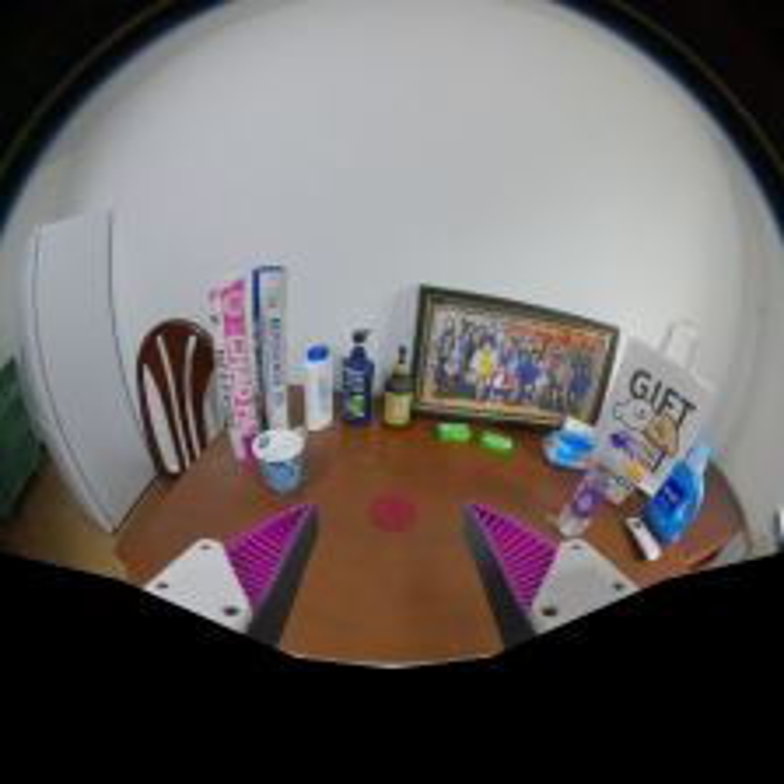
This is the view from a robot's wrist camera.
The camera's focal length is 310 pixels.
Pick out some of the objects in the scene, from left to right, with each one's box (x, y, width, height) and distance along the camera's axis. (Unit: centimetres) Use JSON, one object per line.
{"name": "brown wooden chair", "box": [136, 318, 78, 162], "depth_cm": 76.5}
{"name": "white blue paper cup", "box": [252, 427, 52, 70], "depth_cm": 54.7}
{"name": "dark blue pump bottle", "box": [343, 329, 31, 98], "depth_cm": 69.9}
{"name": "red round coaster", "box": [371, 494, 45, 38], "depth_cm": 53.7}
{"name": "framed group photo", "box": [413, 287, 207, 140], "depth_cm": 78.1}
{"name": "green small box", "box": [438, 424, 34, 17], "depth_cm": 75.2}
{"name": "green small box", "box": [480, 430, 34, 25], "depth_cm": 72.7}
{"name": "blue tissue pack", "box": [542, 430, 53, 39], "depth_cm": 66.5}
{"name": "clear plastic bottle", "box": [556, 430, 74, 106], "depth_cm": 41.0}

